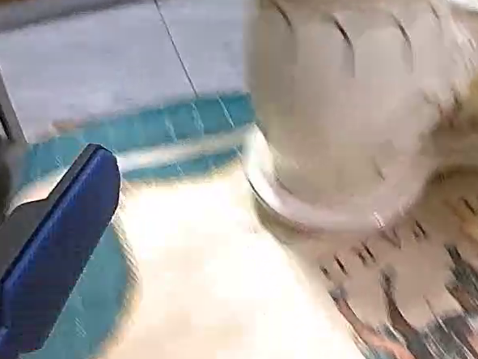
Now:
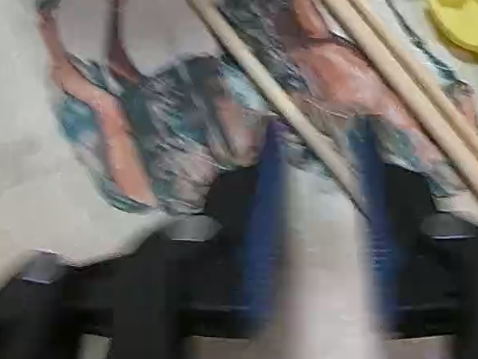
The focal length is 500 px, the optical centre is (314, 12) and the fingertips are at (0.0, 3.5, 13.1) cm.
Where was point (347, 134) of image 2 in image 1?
out of view
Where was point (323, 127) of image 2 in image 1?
out of view
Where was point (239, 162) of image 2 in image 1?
out of view
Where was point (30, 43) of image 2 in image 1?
[335, 319]
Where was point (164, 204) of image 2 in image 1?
out of view
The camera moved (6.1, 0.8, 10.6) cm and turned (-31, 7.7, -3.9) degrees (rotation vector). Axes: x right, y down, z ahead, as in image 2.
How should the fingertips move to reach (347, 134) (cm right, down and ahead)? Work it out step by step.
Match in image 1: out of view, so can't triangulate
Depth by eye ≈ 13.6 cm
Right of the camera = (x - centre x) × depth / focal length = (347 - 314) × 13.6 / 500 = 0.9 cm
Down from the camera = (y - centre y) × depth / focal length = (134 - 12) × 13.6 / 500 = 3.3 cm
From the fingertips = (right, down, depth) - fingertips = (0.9, 3.3, 13.6) - (0.0, 3.5, 13.1) = (0.9, -0.2, 0.5) cm
Is that point where the fingertips would close? maybe
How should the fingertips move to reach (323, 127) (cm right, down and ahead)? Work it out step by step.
Match in image 1: out of view, so can't triangulate
Depth by eye ≈ 13.6 cm
Right of the camera = (x - centre x) × depth / focal length = (323 - 314) × 13.6 / 500 = 0.2 cm
Down from the camera = (y - centre y) × depth / focal length = (127 - 12) × 13.6 / 500 = 3.1 cm
From the fingertips = (right, down, depth) - fingertips = (0.2, 3.1, 13.6) - (0.0, 3.5, 13.1) = (0.2, -0.4, 0.5) cm
Is that point where the fingertips would close? maybe
